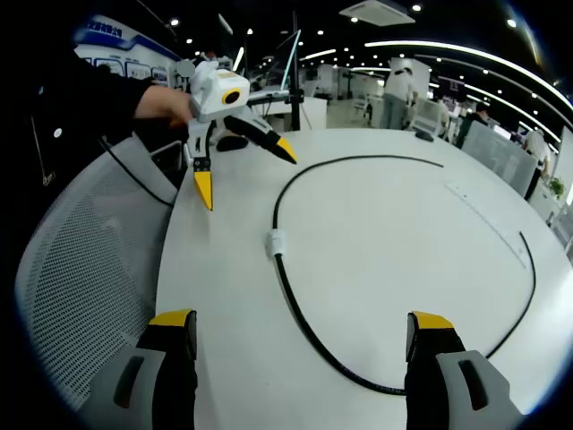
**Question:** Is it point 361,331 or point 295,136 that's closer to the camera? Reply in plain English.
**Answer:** From the camera's viewpoint, the closer of point 361,331 and point 295,136 is point 361,331.

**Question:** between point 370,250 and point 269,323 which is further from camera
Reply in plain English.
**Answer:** Of point 370,250 and point 269,323, the one with the larger depth is point 370,250.

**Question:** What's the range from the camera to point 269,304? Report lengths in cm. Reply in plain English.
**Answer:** Along the camera's viewing axis, point 269,304 is 16.7 cm out.

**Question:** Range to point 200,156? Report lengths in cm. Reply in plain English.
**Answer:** Measured from the camera, point 200,156 is 21.6 cm away.

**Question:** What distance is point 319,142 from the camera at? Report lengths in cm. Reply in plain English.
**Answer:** The distance between the lens and point 319,142 is 49.1 cm.

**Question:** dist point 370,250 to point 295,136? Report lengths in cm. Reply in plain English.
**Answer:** The estimated distance from point 295,136 to point 370,250 is 47.2 cm.

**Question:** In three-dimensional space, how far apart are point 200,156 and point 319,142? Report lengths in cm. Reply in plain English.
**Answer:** distance from point 200,156 to point 319,142 is roughly 36.1 cm

